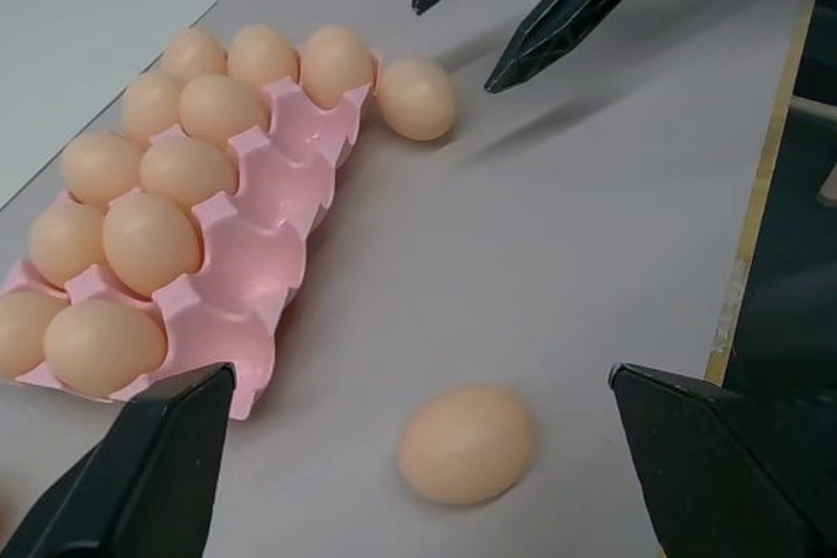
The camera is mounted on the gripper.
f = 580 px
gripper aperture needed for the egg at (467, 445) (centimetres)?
Something like 4.6 centimetres.
